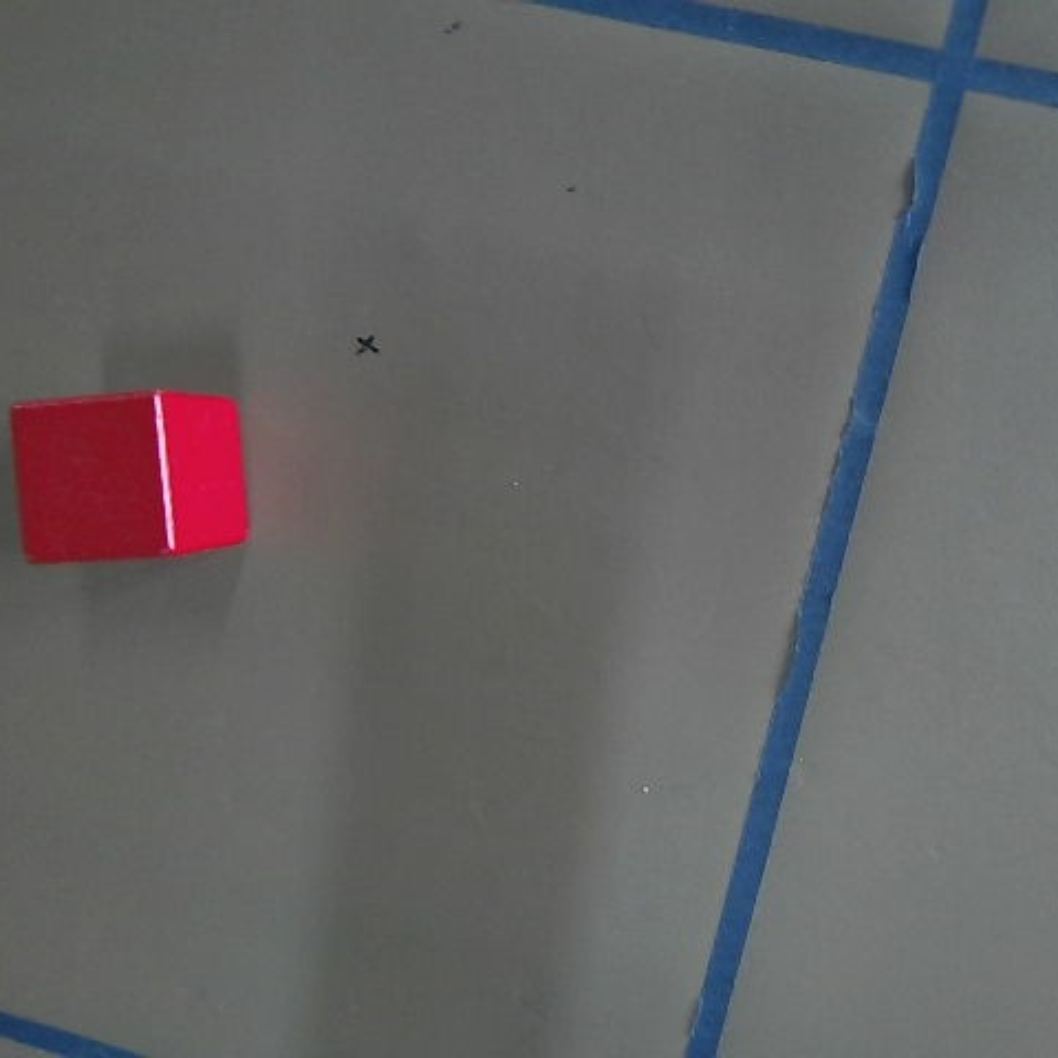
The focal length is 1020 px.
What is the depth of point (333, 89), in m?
0.339
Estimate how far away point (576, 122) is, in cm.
33.2
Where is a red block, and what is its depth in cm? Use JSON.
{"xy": [128, 474], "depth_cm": 30.5}
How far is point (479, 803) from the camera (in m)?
0.354
